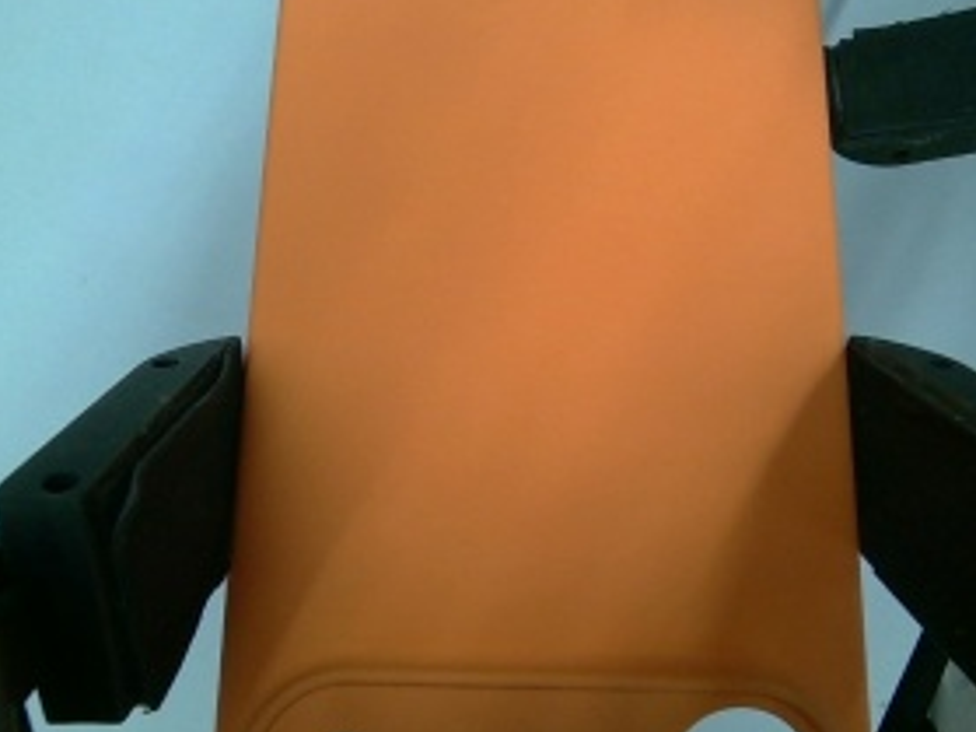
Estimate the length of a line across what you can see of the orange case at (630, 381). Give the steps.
Real size ≈ 6.8 cm
Opposite edges: (250, 381), (844, 381)
Apparent size = 844 - 250 = 594 px
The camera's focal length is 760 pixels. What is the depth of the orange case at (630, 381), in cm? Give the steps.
Depth = focal length * real size / apparent size = 760 * 6.8 / 594 = 8.7 cm
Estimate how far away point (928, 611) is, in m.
0.075
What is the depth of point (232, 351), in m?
0.089
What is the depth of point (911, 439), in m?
0.077
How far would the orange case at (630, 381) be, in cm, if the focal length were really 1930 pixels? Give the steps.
Depth = focal length * real size / apparent size = 1930 * 6.8 / 594 = 22.1 cm
